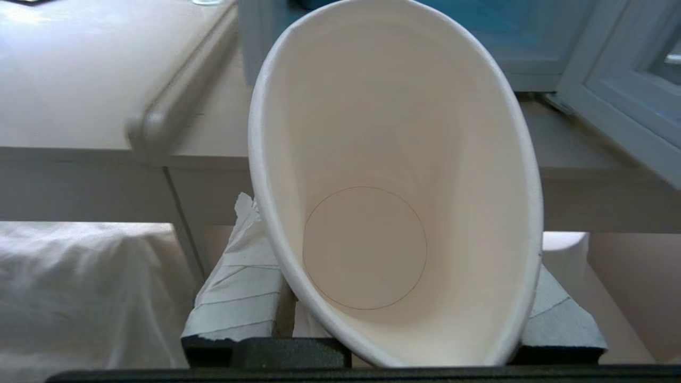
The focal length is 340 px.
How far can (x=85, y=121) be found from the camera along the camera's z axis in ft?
1.076

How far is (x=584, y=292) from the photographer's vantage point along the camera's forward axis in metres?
0.802

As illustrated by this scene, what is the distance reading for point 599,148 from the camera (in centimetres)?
35.3

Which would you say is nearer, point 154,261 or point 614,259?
point 154,261

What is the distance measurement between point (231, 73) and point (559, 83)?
1.254ft

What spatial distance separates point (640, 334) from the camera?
72.7 cm

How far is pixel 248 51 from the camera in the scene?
1.123 ft

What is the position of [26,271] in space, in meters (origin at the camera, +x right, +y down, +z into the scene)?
(-0.544, 0.138, 0.588)

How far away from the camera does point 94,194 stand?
0.340 meters

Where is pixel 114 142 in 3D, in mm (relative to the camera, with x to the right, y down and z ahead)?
(-204, -43, 306)

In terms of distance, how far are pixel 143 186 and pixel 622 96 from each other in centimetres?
46.1

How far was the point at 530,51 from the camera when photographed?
39.5 centimetres

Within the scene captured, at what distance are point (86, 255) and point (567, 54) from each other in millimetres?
759

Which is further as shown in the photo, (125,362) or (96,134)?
(125,362)

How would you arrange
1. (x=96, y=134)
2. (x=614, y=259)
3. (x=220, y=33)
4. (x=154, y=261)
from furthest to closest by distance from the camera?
(x=614, y=259) → (x=154, y=261) → (x=220, y=33) → (x=96, y=134)

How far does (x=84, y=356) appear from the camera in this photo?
2.055 feet

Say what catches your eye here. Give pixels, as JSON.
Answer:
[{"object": "cup", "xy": [393, 175]}]

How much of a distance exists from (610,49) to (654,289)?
63.1 centimetres
